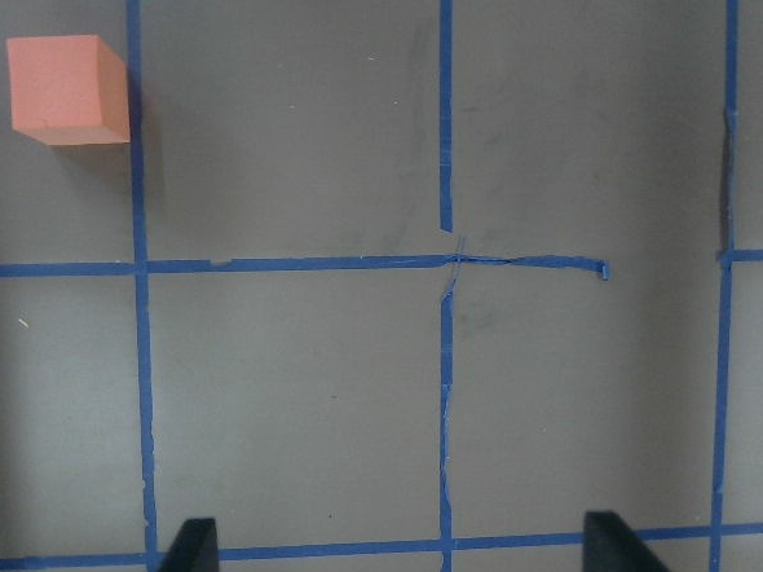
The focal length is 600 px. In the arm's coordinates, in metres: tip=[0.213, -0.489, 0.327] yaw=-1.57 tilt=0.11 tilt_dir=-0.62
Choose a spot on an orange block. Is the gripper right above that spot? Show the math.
Orange block: pixel (69, 80)
Where the gripper would land: (344, 377)
Offset right in the picture ≈ -0.185 m
Offset up in the picture ≈ 0.214 m
Picture right, in the arm's axes = (cos(yaw), sin(yaw)) = (cos(-1.57), sin(-1.57)) = (0.001, -1.000)
Picture up, in the arm's axes = (-sin(yaw), cos(yaw)) = (1.000, 0.001)
Move = offset right × picture right + offset up × picture up = -0.185 × (0.001, -1.000) + 0.214 × (1.000, 0.001) = (0.214, 0.185) m
Target = tip + move = (0.213, -0.489) + (0.214, 0.185) = (0.427, -0.304) m
Distance to move = √(0.214² + 0.185²) = 0.283 m
Lined up (within 0.02 m)? 0.283 ≥ 0.02, so no
